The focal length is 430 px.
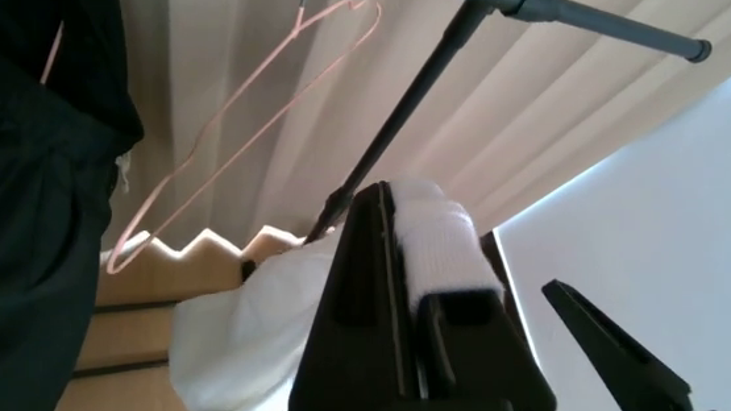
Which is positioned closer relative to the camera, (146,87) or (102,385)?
(146,87)

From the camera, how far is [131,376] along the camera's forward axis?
1138mm

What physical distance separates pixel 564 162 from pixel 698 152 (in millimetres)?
319

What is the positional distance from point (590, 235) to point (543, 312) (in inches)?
13.27

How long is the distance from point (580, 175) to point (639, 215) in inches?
8.69

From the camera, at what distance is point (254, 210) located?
124.6cm

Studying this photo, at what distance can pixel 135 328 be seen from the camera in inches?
47.29

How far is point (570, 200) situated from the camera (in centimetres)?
137.7

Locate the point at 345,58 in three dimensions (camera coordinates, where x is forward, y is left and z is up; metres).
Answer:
(0.837, 0.039, 0.286)

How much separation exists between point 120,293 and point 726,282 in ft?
5.212

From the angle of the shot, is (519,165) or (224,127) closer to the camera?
(224,127)

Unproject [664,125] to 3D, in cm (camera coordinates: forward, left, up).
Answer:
(112.6, -78.7, 21.0)

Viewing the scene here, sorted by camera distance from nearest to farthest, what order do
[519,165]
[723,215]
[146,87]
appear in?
1. [146,87]
2. [723,215]
3. [519,165]

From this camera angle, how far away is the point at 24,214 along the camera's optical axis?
0.399 meters

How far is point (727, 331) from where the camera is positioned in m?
0.994

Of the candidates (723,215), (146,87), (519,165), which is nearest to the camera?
(146,87)

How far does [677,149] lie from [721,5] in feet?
1.243

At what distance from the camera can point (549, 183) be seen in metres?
1.378

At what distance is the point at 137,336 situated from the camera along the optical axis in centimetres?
119.4

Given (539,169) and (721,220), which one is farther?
(539,169)

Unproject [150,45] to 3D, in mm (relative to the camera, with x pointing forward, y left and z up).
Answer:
(710, 357, 267)

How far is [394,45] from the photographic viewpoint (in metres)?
0.817

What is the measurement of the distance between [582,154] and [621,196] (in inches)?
6.39
